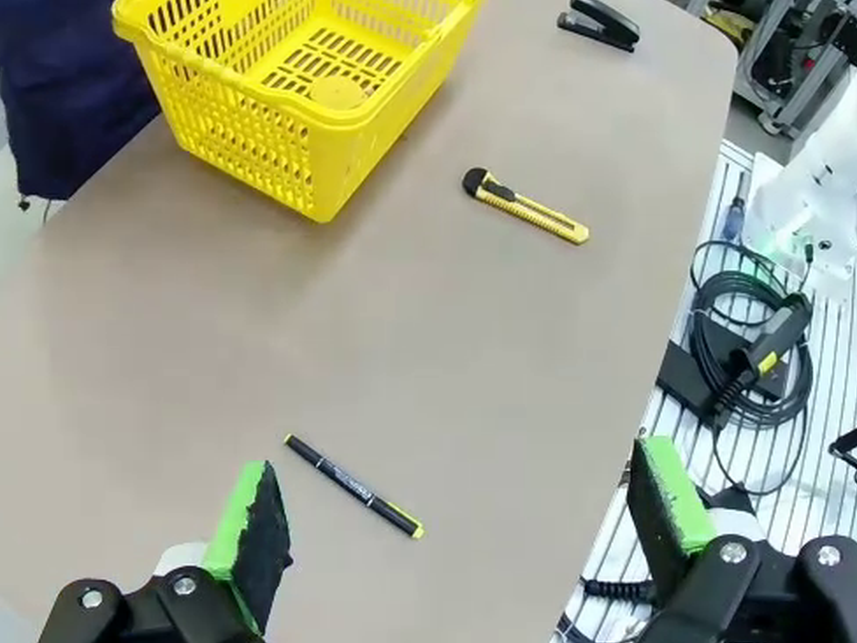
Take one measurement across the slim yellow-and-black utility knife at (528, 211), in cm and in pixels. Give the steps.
Actual size ~ 14.1 cm
Edges: (466, 176), (582, 242)
Apparent size = sqrt((582 - 466)**2 + (242 - 176)**2) = 133 px
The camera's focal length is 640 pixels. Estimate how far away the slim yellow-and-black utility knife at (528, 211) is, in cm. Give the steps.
Depth = focal length * actual size / apparent size = 640 * 14.1 / 133 = 67.8 cm
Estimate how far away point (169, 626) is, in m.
0.088
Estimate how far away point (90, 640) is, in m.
0.079
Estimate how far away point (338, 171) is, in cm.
52.7
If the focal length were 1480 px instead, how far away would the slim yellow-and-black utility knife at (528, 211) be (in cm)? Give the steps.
Depth = focal length * actual size / apparent size = 1480 * 14.1 / 133 = 156.9 cm
